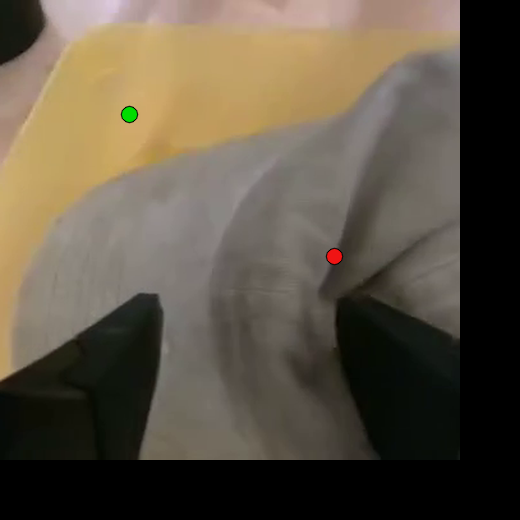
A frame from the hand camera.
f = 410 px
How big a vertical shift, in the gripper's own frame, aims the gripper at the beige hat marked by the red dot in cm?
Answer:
up by 1.7 centimetres
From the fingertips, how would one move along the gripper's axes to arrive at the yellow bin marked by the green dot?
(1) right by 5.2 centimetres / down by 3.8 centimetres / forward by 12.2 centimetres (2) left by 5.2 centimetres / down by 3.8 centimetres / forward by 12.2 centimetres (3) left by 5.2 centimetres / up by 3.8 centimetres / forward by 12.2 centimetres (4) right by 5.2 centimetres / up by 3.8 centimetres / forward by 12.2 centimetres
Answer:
(3)
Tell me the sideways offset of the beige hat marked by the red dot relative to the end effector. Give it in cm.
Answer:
right by 1.8 centimetres
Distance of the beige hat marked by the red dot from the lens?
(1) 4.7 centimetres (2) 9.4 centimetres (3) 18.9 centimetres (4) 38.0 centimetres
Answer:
(2)
